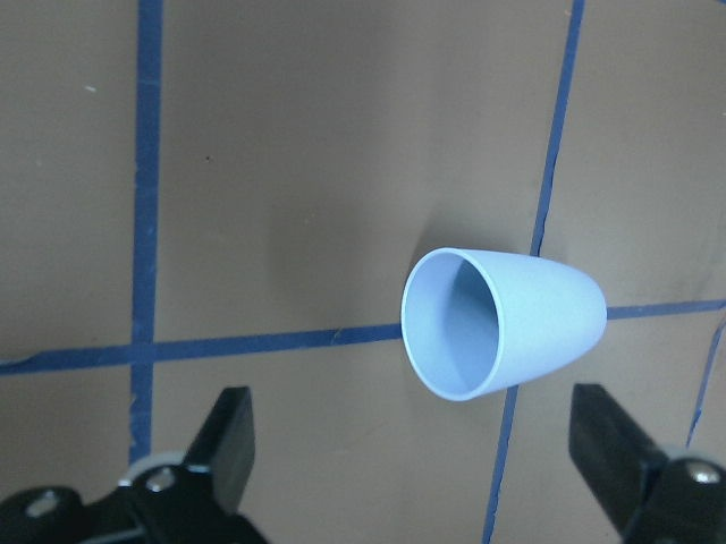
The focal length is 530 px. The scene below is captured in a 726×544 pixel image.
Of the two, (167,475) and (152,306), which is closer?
(167,475)

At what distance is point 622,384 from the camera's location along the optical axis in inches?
17.09

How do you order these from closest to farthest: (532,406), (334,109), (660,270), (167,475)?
1. (167,475)
2. (334,109)
3. (532,406)
4. (660,270)

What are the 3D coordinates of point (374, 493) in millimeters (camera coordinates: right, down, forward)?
(2, 141, 335)

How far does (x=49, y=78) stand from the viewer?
210mm

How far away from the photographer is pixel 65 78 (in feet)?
0.696

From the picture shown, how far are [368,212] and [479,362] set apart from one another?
110mm

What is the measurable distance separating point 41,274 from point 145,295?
0.138 feet

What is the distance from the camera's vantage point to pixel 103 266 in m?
0.234

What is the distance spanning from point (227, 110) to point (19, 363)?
142 millimetres

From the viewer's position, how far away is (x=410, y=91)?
0.285m

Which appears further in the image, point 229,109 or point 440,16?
point 440,16

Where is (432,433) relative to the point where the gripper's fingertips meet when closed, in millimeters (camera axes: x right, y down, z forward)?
(28, 68, 188)

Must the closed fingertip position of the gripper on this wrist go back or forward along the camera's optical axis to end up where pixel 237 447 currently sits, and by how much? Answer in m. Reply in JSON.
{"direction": "back", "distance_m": 0.029}

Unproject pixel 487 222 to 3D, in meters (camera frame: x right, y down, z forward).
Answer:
(0.071, -0.030, 0.330)

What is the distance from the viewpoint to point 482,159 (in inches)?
12.48

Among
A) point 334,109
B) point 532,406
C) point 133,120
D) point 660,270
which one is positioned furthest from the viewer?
point 660,270

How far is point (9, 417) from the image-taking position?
229mm

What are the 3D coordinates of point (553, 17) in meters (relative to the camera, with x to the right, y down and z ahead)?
(0.108, -0.152, 0.318)

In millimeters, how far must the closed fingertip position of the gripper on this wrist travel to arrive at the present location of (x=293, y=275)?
133

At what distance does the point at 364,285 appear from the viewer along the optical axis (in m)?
0.298

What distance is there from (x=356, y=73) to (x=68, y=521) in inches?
9.14

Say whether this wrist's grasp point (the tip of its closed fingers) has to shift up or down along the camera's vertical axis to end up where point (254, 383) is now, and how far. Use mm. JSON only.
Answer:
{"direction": "down", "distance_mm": 21}

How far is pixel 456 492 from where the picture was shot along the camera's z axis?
37.0 centimetres

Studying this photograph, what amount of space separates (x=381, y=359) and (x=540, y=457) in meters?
0.177

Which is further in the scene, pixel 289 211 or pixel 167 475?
pixel 289 211

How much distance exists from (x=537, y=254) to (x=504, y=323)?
0.392 ft
